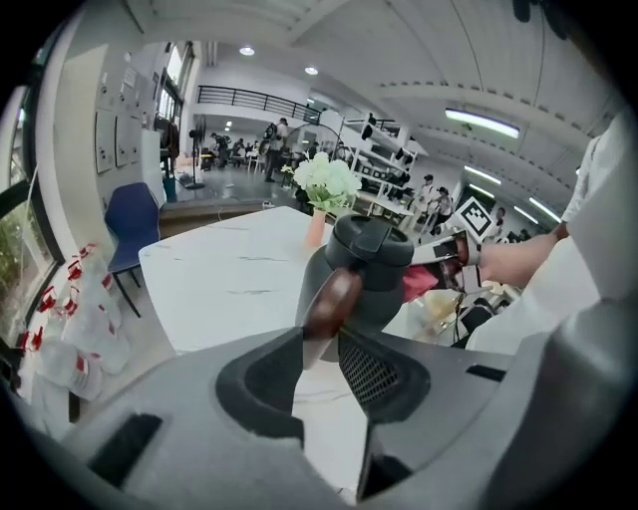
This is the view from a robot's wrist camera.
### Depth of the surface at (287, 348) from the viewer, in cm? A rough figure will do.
Around 8 cm.

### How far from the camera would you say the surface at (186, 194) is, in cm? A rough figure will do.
About 210 cm from the camera.

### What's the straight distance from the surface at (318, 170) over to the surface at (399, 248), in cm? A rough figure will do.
30 cm or so.

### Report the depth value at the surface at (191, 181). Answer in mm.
2545 mm from the camera.

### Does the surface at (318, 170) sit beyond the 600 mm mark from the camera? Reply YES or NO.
NO

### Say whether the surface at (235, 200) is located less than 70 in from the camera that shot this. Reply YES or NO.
NO

